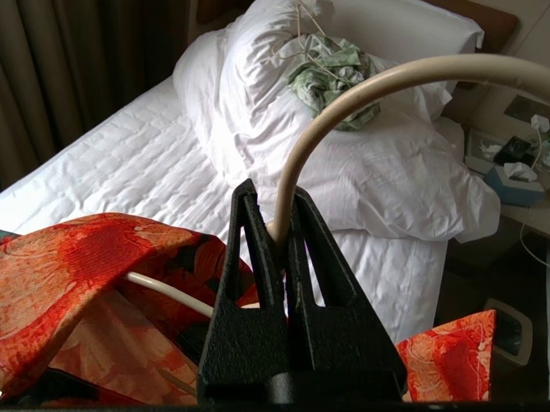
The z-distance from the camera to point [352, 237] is 43.1in.
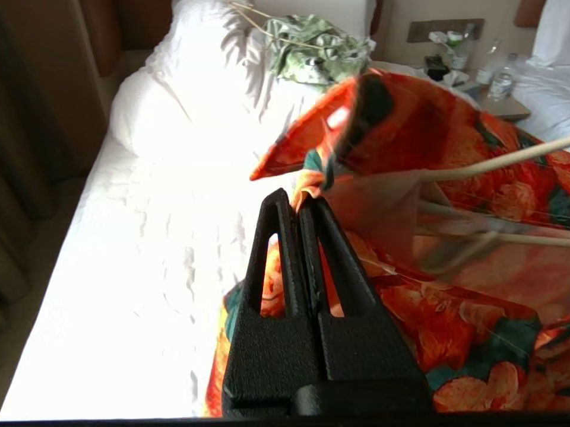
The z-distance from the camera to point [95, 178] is 44.0in.
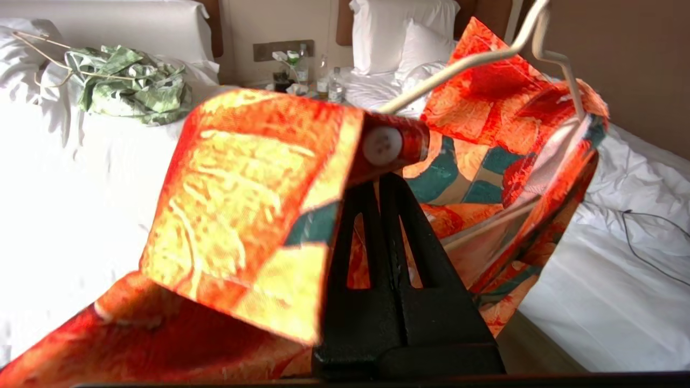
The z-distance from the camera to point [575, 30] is 79.4in.
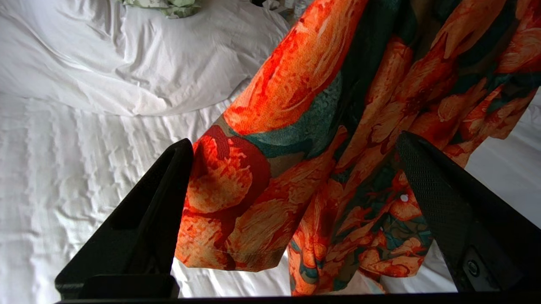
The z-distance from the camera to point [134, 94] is 33.4in.
